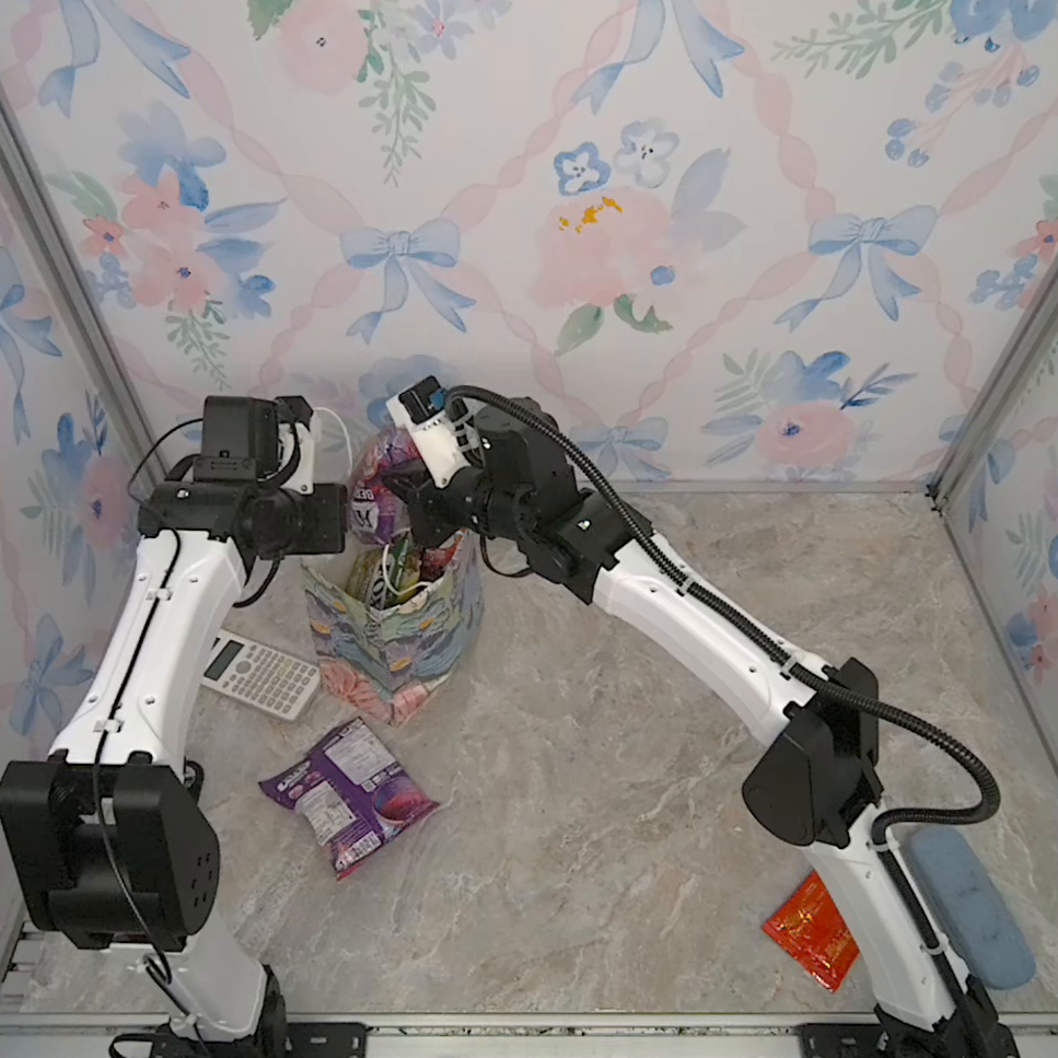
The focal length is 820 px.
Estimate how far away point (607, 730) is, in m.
0.983
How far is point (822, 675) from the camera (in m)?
0.578
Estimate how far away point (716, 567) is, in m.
1.138
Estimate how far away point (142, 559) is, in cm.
55.5
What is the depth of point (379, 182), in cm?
92.4
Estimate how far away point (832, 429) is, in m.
1.194
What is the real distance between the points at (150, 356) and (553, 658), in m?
0.668
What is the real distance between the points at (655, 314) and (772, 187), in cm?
19.8
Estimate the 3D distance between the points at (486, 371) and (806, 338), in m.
0.423
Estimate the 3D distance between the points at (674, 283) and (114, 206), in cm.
66.8
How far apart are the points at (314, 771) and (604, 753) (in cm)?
33.3
